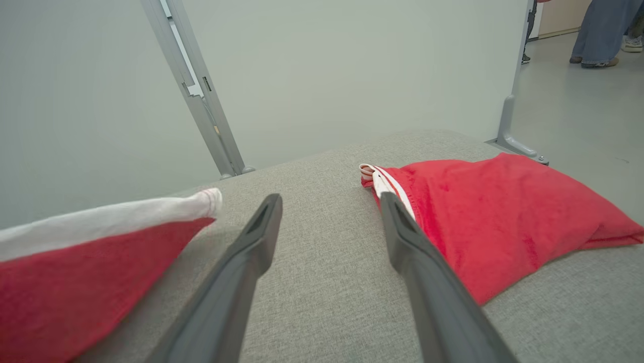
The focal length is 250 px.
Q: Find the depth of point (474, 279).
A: Roughly 17.5 cm.
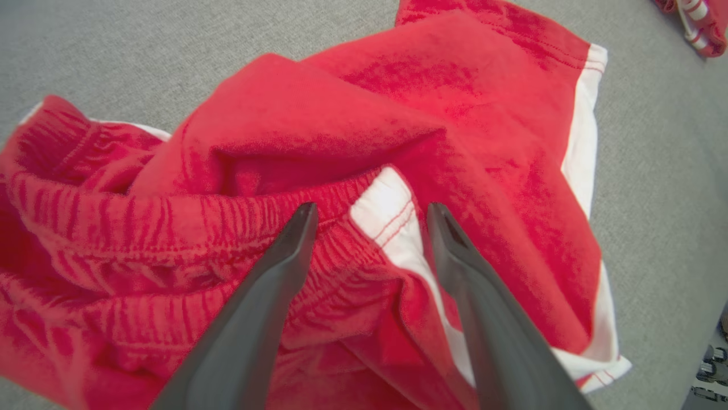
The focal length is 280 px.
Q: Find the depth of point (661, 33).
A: Roughly 22.2 cm.
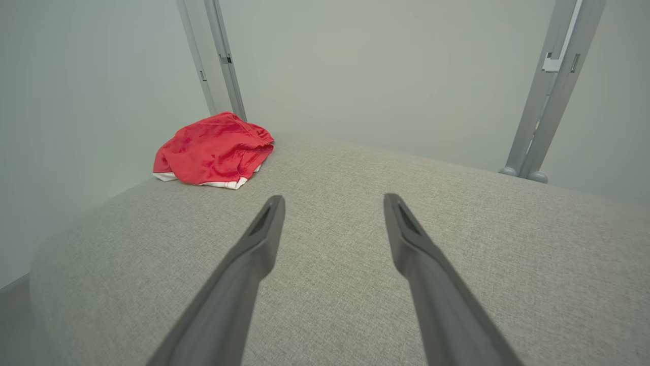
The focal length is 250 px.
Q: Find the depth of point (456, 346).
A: Roughly 5.5 cm.
